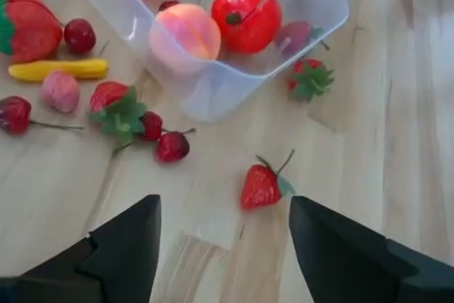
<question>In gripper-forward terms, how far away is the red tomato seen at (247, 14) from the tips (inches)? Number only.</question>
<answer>7.5</answer>
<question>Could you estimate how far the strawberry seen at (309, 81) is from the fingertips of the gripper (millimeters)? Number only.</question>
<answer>226</answer>
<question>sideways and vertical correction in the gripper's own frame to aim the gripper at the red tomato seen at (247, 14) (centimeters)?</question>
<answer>right: 3.0, up: 6.7</answer>
